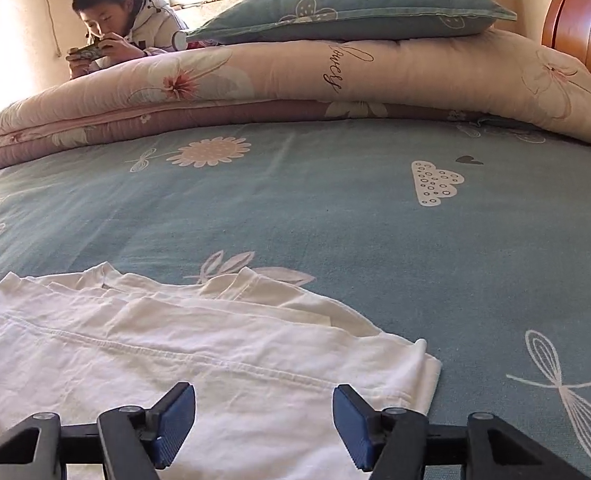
**Question:** What is the distance between the camera and point (25, 401)?
A. 25cm
B. 16cm
**Answer:** A

**Question:** In this picture, how far from the camera is point (470, 22)?
A. 129cm
B. 262cm
C. 64cm
D. 32cm
**Answer:** C

**Question:** What's the depth of point (242, 453) in this frame?
A. 96cm
B. 44cm
C. 20cm
**Answer:** C

**Question:** Give the depth of point (59, 234) relative to the camera.
A. 23cm
B. 49cm
C. 11cm
**Answer:** B

**Question:** If you measured straight from point (242, 453) to point (470, 22) with a ruler, what would you get?
A. 42cm
B. 81cm
**Answer:** B

**Question:** Point (560, 134) and point (50, 359): which of them is farther from the lens?
A. point (50, 359)
B. point (560, 134)
**Answer:** B

**Question:** If I'm looking through this camera, how far away is point (315, 106)?
A. 41cm
B. 77cm
C. 143cm
**Answer:** B

